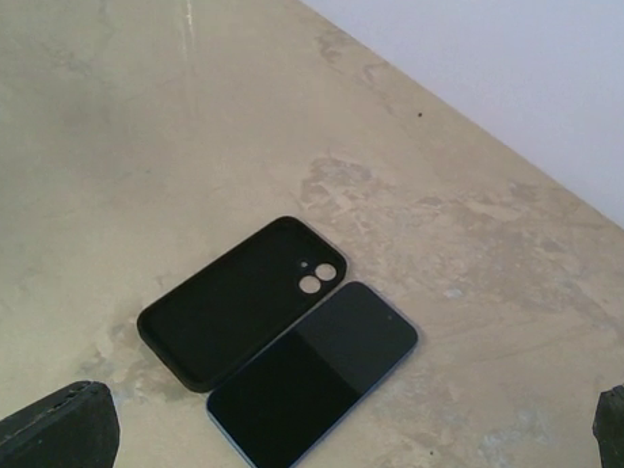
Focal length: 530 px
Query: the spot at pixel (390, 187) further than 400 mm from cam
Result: yes
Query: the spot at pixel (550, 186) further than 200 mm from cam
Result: yes
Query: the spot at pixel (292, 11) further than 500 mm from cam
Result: yes
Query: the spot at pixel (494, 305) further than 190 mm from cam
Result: yes
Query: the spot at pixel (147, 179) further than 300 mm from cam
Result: yes
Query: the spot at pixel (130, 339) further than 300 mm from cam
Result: yes
